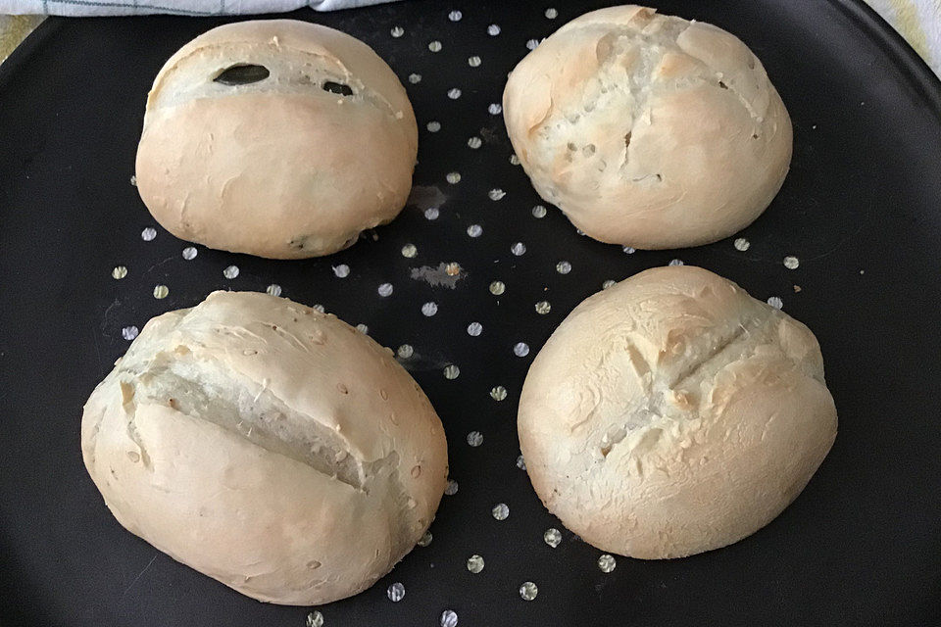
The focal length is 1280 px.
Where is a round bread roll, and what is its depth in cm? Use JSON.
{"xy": [267, 448], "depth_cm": 36.6}
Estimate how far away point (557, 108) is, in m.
0.424
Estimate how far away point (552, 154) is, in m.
0.427
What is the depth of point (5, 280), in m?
0.439
